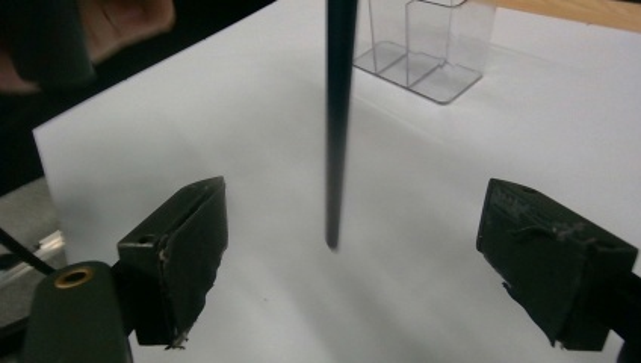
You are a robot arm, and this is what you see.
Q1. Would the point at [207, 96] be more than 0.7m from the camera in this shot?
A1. no

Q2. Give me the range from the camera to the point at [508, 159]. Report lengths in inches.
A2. Its depth is about 9.4in.

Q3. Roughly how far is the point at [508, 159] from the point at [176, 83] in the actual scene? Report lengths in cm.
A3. Around 38.0cm.

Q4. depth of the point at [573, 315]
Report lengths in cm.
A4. Approximately 6.4cm.

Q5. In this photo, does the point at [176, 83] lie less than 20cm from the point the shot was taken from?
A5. no

